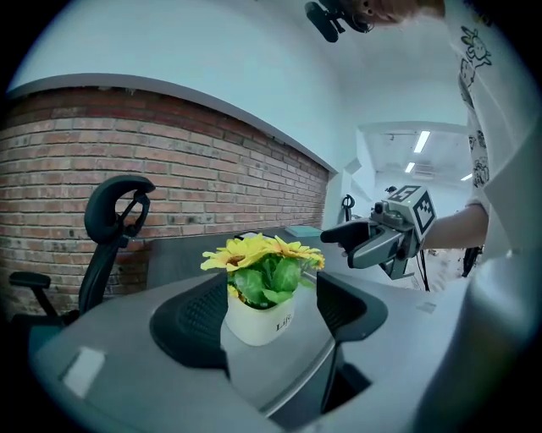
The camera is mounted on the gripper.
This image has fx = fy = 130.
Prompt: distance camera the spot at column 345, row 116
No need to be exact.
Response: Approx. 1338 mm

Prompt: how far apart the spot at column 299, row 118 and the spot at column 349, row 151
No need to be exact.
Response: Approx. 956 mm

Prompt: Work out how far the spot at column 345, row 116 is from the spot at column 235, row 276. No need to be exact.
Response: Approx. 2123 mm

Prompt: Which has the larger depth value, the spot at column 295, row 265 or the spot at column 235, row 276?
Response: The spot at column 295, row 265

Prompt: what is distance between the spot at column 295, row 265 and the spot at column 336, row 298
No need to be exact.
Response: Approx. 127 mm

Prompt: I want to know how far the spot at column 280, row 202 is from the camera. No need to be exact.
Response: Approx. 1003 mm

